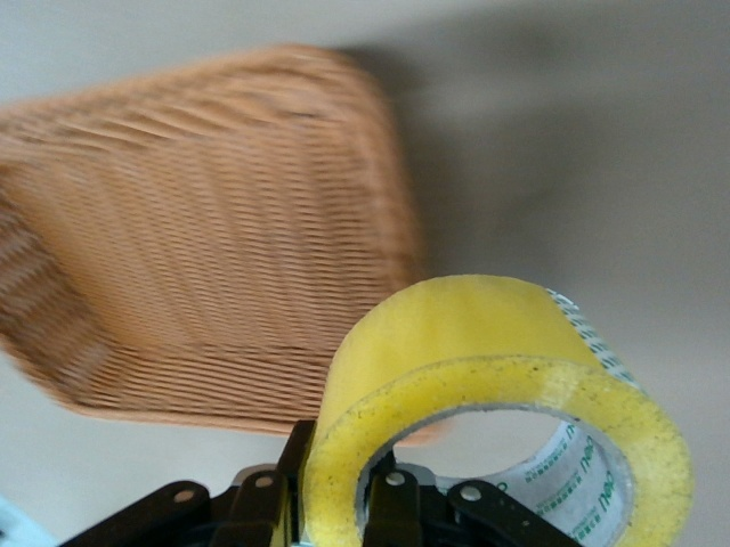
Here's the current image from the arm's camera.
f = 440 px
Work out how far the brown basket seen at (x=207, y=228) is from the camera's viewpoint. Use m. 0.285
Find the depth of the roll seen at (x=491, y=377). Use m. 0.099
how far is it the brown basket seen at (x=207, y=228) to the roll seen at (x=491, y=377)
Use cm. 23.5
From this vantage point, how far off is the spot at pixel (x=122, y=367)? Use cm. 36.8
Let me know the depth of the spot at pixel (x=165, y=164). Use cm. 26.5
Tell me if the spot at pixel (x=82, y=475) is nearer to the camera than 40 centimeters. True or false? False.
